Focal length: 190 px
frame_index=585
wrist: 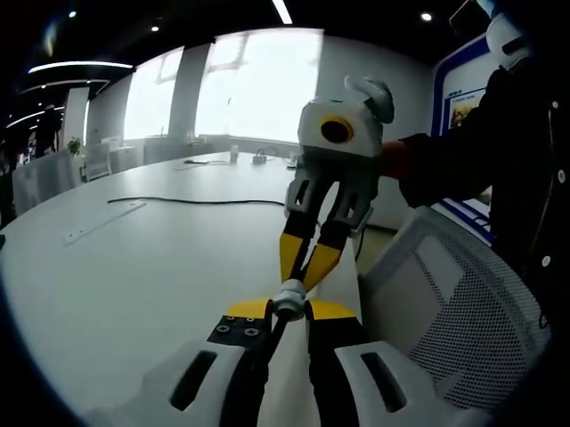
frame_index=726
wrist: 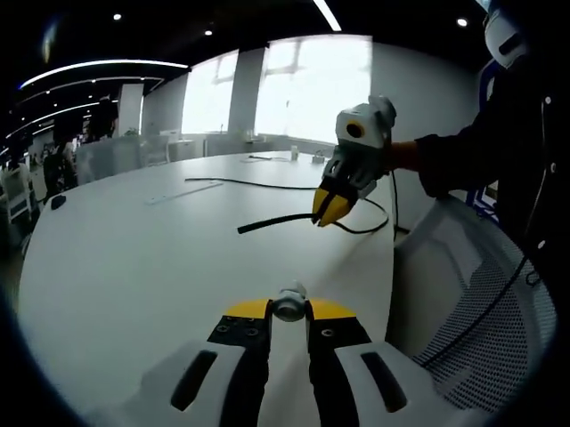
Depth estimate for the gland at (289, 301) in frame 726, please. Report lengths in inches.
4.5 inches

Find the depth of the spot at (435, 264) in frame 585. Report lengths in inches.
7.1 inches

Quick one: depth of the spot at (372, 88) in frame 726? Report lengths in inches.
71.6 inches

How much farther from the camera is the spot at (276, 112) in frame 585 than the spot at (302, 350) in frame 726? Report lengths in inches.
79.2 inches

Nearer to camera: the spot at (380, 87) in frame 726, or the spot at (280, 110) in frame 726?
The spot at (380, 87) in frame 726

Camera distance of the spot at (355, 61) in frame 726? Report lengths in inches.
71.2 inches

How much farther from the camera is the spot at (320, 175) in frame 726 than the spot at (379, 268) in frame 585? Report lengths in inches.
28.2 inches

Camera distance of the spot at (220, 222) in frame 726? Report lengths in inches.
15.4 inches

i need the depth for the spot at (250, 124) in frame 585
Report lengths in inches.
90.0 inches

